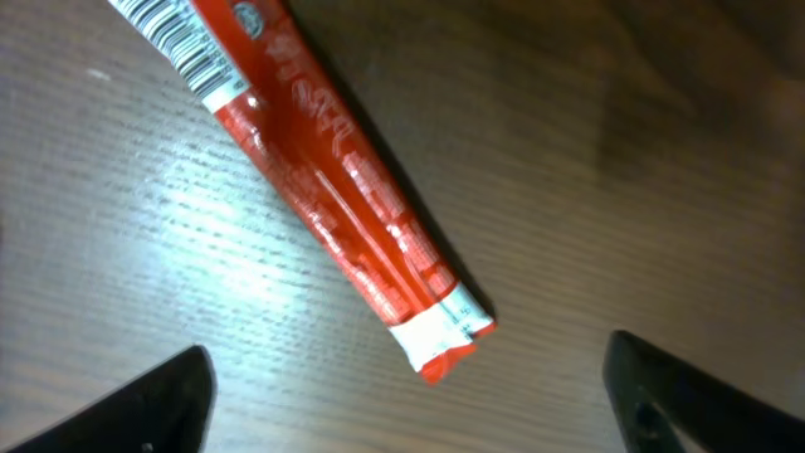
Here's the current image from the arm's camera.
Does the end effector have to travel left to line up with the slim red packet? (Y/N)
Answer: Y.
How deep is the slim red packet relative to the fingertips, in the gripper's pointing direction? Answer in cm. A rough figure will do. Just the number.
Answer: 3
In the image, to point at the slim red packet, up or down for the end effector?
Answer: up
